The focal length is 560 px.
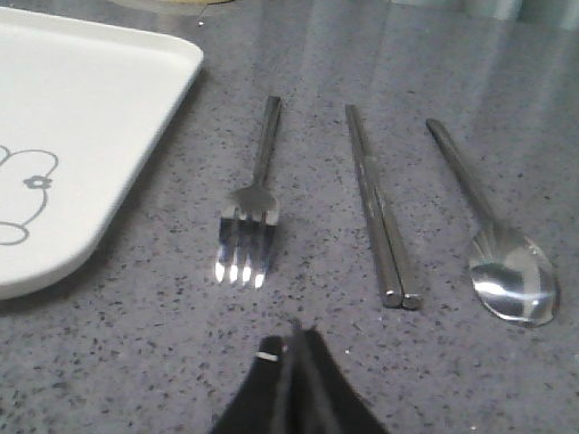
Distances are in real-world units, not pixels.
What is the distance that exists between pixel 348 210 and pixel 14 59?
232 mm

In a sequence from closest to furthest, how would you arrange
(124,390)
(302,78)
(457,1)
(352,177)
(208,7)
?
1. (124,390)
2. (352,177)
3. (302,78)
4. (208,7)
5. (457,1)

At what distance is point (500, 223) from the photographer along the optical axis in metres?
0.269

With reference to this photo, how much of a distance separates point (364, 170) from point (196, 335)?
0.462 feet

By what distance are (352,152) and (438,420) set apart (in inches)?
6.77

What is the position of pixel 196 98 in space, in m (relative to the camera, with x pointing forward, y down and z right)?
(0.345, -0.073, -0.057)

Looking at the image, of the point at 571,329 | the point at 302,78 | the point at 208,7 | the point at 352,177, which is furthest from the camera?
the point at 208,7

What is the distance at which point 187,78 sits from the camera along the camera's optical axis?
13.16 inches

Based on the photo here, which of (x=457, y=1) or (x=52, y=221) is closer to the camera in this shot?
(x=52, y=221)

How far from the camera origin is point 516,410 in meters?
0.179

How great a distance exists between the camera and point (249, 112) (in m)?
0.339

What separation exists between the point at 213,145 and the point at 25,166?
3.62 inches

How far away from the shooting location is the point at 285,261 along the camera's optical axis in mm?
225

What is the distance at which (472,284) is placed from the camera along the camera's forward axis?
23.0 centimetres

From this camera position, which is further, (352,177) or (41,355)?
(352,177)

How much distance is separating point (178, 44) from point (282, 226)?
0.197m

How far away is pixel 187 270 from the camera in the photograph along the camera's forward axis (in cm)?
21.2

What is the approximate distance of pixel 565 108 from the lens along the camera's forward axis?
1.375ft

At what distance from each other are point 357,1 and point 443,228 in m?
0.429

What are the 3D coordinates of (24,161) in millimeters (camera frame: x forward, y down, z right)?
(256, -25, -120)

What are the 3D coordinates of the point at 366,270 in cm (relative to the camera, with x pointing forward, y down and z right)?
(22.8, 2.2, 3.1)

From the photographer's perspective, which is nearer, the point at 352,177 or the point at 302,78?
the point at 352,177

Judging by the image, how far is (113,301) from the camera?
7.59 inches
